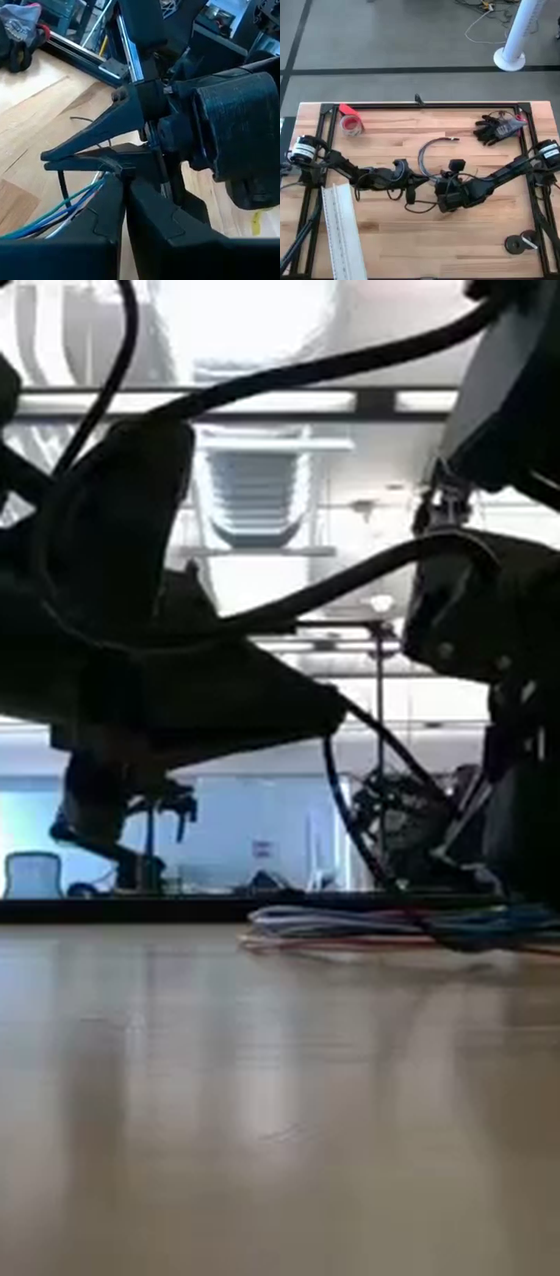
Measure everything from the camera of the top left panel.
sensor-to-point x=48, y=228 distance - 0.186 meters
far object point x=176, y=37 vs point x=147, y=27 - point x=176, y=37
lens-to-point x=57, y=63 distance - 0.491 meters
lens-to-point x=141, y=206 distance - 0.077 meters
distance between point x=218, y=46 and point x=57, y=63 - 0.573 meters
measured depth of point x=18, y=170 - 0.219 meters
